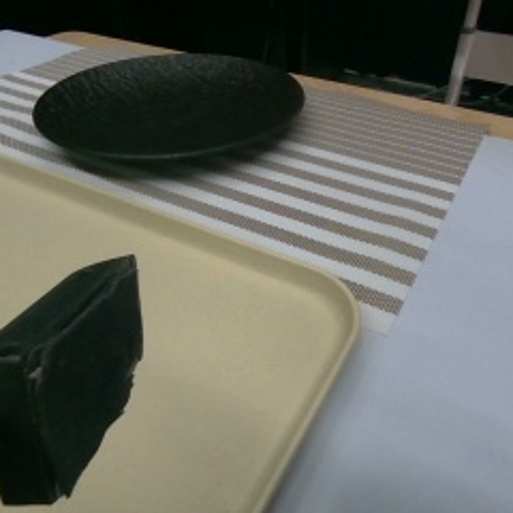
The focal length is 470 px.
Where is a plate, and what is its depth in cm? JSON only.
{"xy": [178, 105], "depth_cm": 38.8}
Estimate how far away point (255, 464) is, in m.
0.166
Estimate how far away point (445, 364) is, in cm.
20.4
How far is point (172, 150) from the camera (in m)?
0.316
